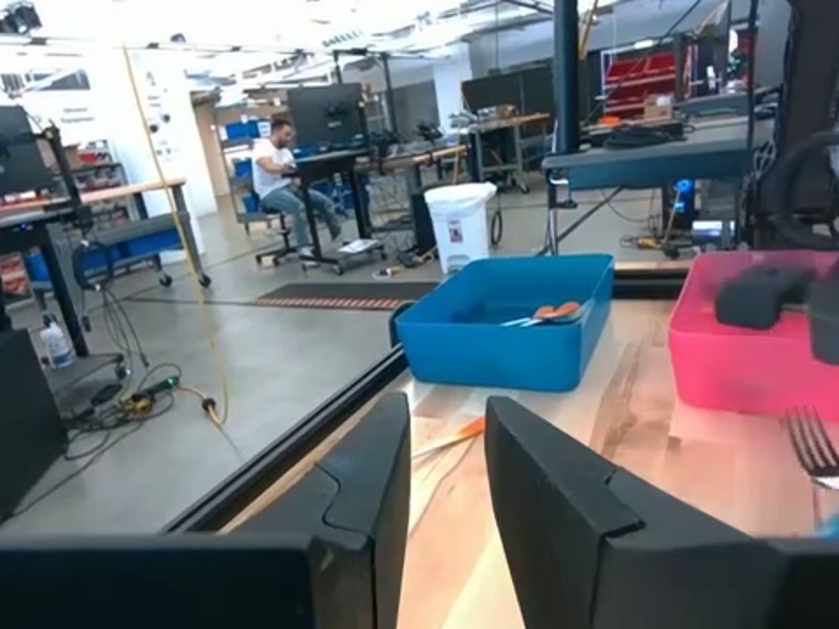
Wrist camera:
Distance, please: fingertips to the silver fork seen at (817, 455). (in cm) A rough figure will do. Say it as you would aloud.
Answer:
Thirty-nine centimetres.
